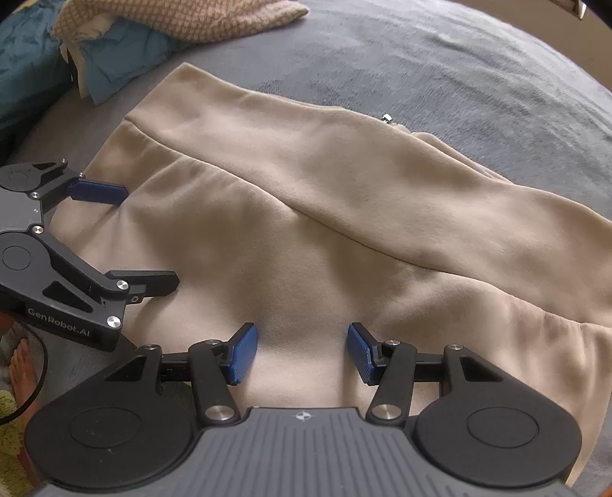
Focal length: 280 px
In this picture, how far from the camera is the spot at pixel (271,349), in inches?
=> 6.1 in
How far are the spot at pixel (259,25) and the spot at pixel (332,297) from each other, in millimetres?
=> 436 mm
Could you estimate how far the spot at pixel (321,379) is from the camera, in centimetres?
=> 14.4 cm
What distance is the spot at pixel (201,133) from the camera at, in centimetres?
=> 20.4 cm
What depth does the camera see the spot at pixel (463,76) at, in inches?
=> 10.1 in
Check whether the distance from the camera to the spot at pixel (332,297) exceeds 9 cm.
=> Yep
